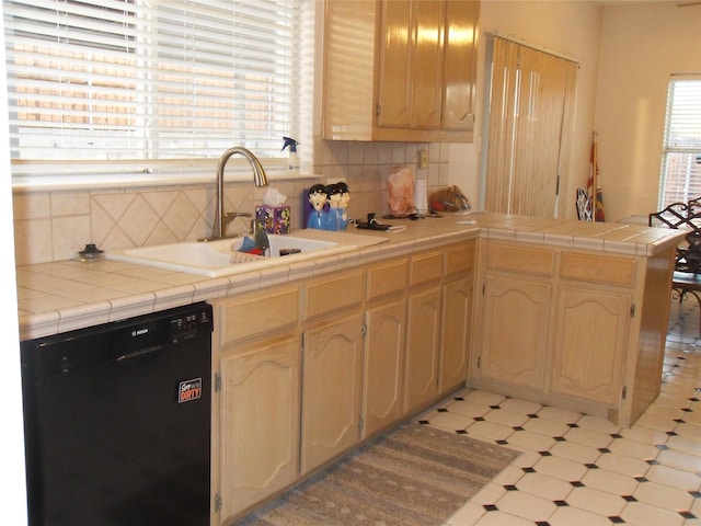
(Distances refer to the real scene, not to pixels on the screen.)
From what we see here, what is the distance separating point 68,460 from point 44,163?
108cm

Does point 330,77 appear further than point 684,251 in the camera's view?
No

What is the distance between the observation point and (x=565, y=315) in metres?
3.43

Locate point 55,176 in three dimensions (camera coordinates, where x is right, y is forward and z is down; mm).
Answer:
(-1000, 2373, -291)

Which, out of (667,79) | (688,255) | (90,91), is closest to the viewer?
(90,91)

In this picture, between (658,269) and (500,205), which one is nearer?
(658,269)

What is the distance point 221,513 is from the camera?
223cm

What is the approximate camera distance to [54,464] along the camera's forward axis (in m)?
1.69

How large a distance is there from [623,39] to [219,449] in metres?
6.41

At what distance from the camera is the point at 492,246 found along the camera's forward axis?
360 centimetres

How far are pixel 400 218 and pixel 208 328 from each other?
1937 millimetres

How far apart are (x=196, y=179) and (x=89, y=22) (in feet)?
2.23

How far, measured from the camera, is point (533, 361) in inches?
140

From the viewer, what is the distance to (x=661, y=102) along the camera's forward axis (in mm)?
6949

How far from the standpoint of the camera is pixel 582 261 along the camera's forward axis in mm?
3342

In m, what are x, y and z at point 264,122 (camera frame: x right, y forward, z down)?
(-0.40, 3.23, -0.65)

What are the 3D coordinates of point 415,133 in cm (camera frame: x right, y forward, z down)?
(33, 360, -67)

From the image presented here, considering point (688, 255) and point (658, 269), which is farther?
point (688, 255)

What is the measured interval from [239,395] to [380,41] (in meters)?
1.87

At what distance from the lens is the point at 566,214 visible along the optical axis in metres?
6.61

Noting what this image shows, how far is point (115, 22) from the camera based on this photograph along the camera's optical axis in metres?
2.51

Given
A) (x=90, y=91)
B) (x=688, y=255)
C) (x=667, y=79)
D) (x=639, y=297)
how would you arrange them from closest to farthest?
(x=90, y=91)
(x=639, y=297)
(x=688, y=255)
(x=667, y=79)

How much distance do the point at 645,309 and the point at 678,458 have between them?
684 mm
